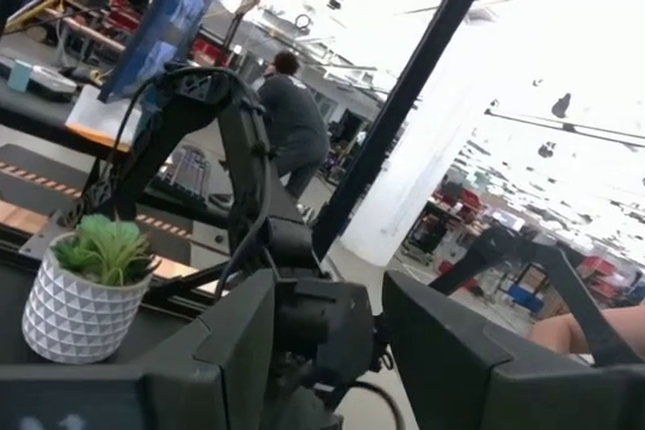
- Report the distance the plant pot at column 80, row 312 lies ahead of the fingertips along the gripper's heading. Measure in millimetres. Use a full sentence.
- The fingertips would draw even with the plant pot after a forward move of 291 mm.
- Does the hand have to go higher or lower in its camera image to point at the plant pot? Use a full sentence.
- In the gripper's camera frame, the direction toward the plant pot is down.
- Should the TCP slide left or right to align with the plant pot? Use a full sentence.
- In this image, the plant pot sits on the gripper's left.
